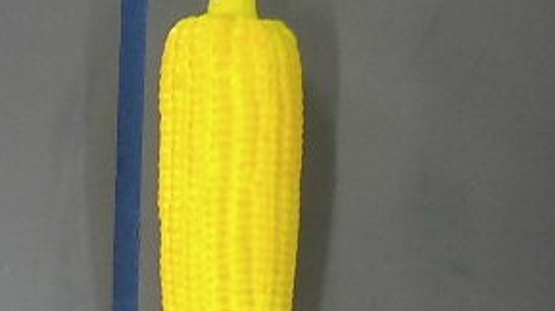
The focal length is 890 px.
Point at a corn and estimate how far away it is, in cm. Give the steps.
Location: (231, 71)
Opposite edges: (161, 255), (293, 257)
Size in pixels = √((293 − 161)² + (257 − 255)²) = 132 px
Real size ≈ 4.7 cm
Depth = focal length × real size ÷ size in pixels = 890 × 4.7 ÷ 132 = 31.7 cm
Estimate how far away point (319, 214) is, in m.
0.35
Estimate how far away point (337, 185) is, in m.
0.35
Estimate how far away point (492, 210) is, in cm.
34.4
